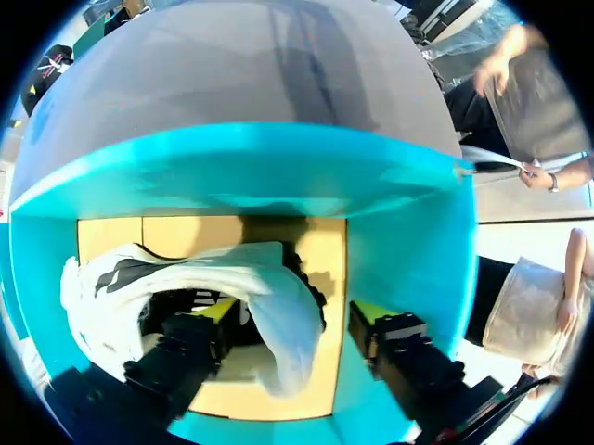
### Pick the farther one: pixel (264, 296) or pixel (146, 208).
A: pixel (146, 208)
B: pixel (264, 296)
A

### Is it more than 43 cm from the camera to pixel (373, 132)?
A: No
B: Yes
A

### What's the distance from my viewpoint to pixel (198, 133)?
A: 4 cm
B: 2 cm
A

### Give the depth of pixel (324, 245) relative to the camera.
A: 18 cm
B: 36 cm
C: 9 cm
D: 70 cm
A

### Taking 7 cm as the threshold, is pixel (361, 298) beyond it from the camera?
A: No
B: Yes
B

